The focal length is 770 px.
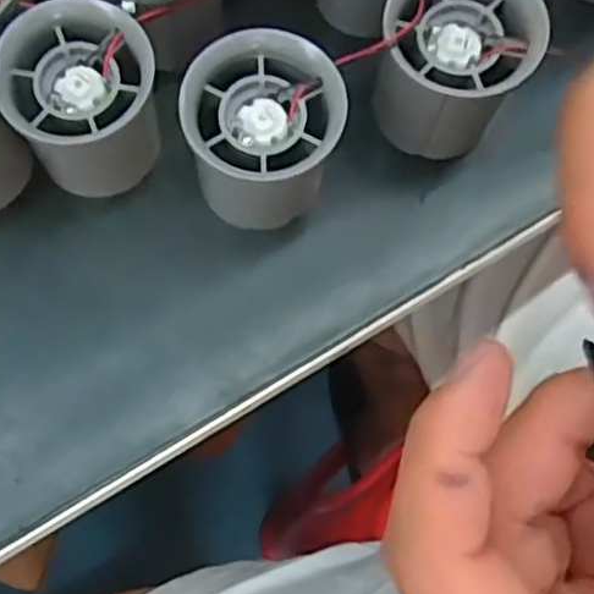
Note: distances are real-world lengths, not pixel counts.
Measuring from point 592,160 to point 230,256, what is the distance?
0.576 ft

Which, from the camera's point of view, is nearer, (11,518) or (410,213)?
(11,518)

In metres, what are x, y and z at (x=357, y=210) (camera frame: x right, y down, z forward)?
(0.024, -0.035, 0.318)

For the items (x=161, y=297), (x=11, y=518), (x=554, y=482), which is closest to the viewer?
(x=554, y=482)

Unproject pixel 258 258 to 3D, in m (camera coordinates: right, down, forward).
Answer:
(-0.016, -0.015, 0.310)

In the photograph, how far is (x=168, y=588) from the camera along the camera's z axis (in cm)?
49.1

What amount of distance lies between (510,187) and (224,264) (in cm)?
11.8

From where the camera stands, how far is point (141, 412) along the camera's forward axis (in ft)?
0.933

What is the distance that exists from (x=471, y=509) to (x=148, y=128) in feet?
0.733

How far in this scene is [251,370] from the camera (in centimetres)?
29.1

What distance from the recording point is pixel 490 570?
134 millimetres

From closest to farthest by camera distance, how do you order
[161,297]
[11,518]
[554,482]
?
[554,482], [11,518], [161,297]

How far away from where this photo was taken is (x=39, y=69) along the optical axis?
274 millimetres

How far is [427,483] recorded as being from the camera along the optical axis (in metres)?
0.139

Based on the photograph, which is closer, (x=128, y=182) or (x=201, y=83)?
(x=201, y=83)

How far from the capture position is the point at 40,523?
271 mm

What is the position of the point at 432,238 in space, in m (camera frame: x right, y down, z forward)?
(0.054, -0.023, 0.315)

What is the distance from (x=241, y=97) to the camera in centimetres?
27.7

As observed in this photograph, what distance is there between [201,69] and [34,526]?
0.174 metres

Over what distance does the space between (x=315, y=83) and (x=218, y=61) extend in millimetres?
35

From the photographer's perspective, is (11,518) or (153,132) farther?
(153,132)

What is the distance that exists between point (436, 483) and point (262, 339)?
16.4 centimetres

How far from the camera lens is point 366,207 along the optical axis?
1.045ft
